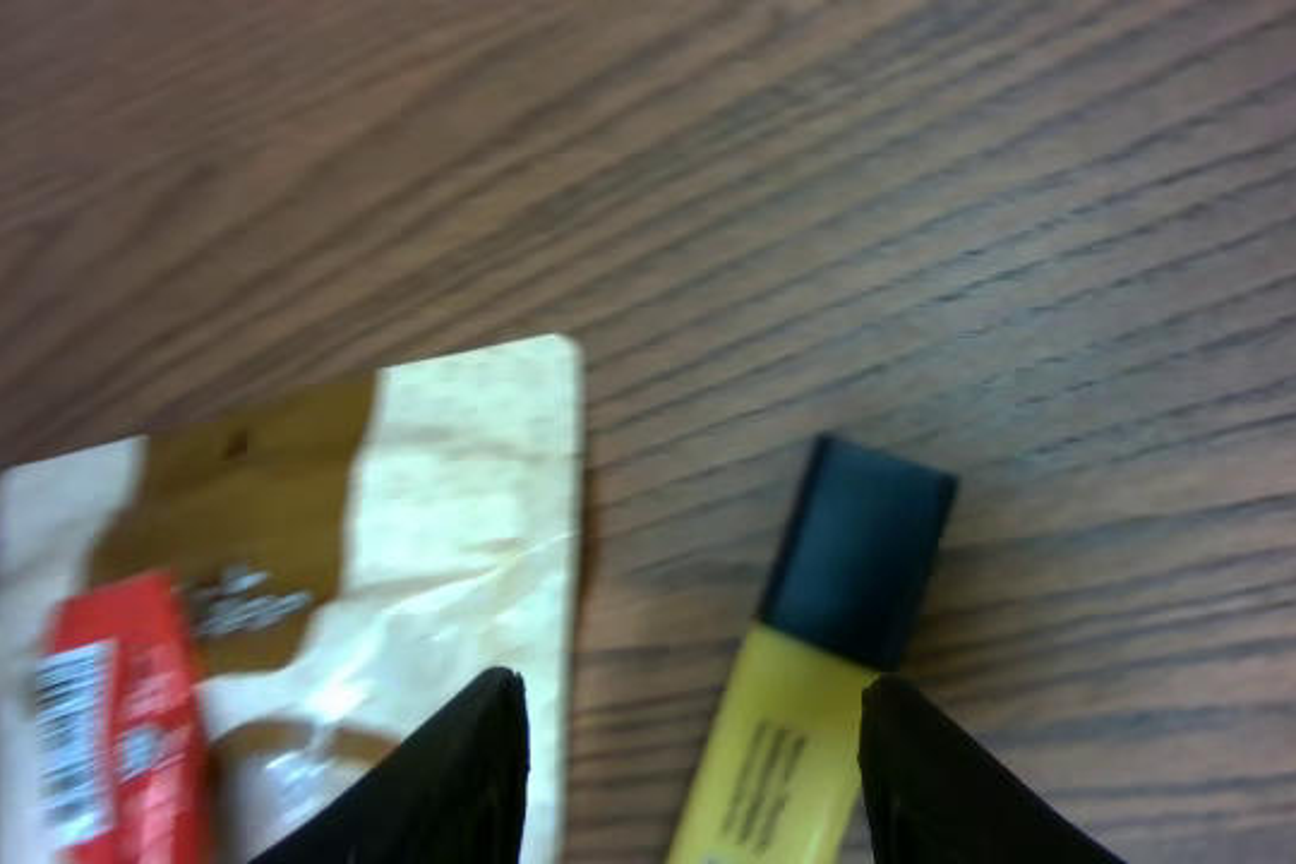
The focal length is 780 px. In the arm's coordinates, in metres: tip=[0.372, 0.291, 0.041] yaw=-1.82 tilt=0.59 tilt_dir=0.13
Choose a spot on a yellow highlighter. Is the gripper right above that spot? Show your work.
Yellow highlighter: pixel (774, 788)
Going straight down, the gripper lands at: (748, 666)
Gap right in the image ≈ 0.004 m
Gap up in the image ≈ -0.019 m
Image right, in the arm's axes = (cos(yaw), sin(yaw)) = (cos(-1.82), sin(-1.82)) = (-0.247, -0.969)
Image up, in the arm's axes = (-sin(yaw), cos(yaw)) = (0.969, -0.247)
Move = gap right · image right + gap up · image up = 0.004 · (-0.247, -0.969) + (-0.019) · (0.969, -0.247) = (-0.019, 0.001) m
New position = tip + move = (0.372, 0.291) + (-0.019, 0.001) = (0.353, 0.292) m
Distance to move = √((-0.019)² + 0.001²) = 0.019 m
Lined up (within 0.02 m)? 0.019 < 0.02, so yes
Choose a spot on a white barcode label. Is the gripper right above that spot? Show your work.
White barcode label: pixel (75, 670)
Going straight down, the gripper lands at: (748, 666)
Gap right in the image ≈ -0.121 m
Gap up in the image ≈ -0.005 m
Image right, in the arm's axes = (cos(yaw), sin(yaw)) = (cos(-1.82), sin(-1.82)) = (-0.247, -0.969)
Image up, in the arm's axes = (-sin(yaw), cos(yaw)) = (0.969, -0.247)
Move = gap right · image right + gap up · image up = -0.121 · (-0.247, -0.969) + (-0.005) · (0.969, -0.247) = (0.025, 0.118) m
New position = tip + move = (0.372, 0.291) + (0.025, 0.118) = (0.397, 0.409) m
Distance to move = √(0.025² + 0.118²) = 0.121 m
Lined up (within 0.02 m)? 0.121 ≥ 0.02, so no
